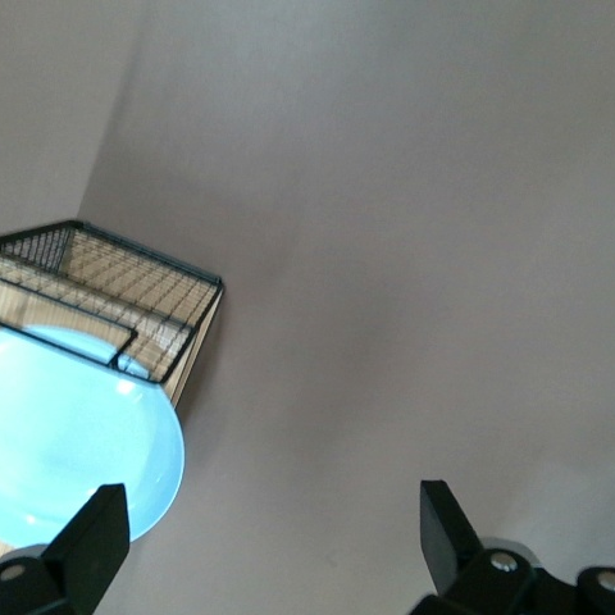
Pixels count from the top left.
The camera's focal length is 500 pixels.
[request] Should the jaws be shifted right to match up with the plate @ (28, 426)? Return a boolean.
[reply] False
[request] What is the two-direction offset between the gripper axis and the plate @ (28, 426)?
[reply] Left by 18.9 centimetres and down by 4.7 centimetres
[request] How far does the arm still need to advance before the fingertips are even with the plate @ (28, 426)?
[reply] 19.0 centimetres
